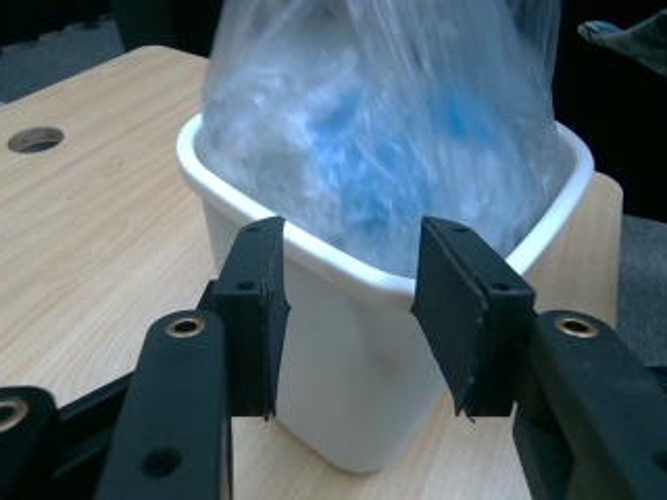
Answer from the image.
depth difference (the spot at (272, 294) farther than the spot at (63, 428)) (meters): 0.03
nearer item, the spot at (526, 388) vs the spot at (565, 296): spot at (526, 388)
camera distance the spot at (572, 282) minus the spot at (357, 384) (meters): 0.17
the spot at (23, 180) distance from viewpoint (meters): 0.38
3D dist the spot at (272, 294) to the spot at (357, 384) (meters): 0.10
